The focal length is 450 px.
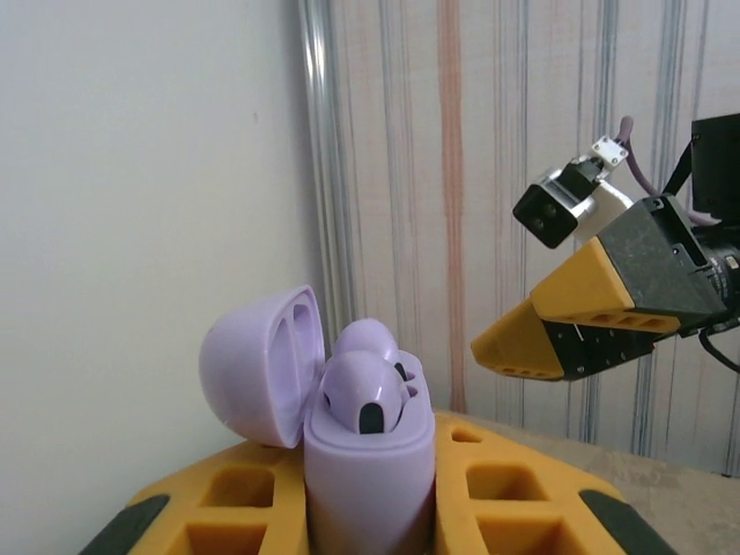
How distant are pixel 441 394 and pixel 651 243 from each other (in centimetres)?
71.6

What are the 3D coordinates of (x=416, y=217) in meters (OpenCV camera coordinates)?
(0.092, -0.107, 0.821)

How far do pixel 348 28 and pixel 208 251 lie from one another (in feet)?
1.529

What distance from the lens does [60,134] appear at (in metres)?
0.543

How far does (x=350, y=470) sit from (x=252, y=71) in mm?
844

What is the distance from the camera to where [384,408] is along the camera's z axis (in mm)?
66

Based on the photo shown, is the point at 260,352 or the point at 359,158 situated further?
the point at 359,158

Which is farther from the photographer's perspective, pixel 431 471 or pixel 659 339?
pixel 659 339

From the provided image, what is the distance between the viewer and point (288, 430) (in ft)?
0.235

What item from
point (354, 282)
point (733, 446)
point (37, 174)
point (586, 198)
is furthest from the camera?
point (354, 282)

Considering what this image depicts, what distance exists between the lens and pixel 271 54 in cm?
82.0

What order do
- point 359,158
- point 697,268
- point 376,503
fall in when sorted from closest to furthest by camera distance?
point 376,503 < point 697,268 < point 359,158

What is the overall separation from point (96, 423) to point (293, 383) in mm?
669

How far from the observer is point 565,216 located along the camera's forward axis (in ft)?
0.948

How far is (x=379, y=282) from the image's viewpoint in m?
0.892

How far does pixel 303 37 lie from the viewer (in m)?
0.829

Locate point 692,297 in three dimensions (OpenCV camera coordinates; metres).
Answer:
(0.142, 0.009, 0.195)

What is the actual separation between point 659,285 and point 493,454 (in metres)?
0.166

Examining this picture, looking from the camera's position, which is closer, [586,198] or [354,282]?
[586,198]

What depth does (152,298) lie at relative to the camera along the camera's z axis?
0.666 m

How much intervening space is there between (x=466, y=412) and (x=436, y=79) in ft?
1.958

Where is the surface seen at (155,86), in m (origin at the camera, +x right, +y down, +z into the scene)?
(-0.299, -0.271, 0.638)

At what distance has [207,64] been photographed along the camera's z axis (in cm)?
70.8
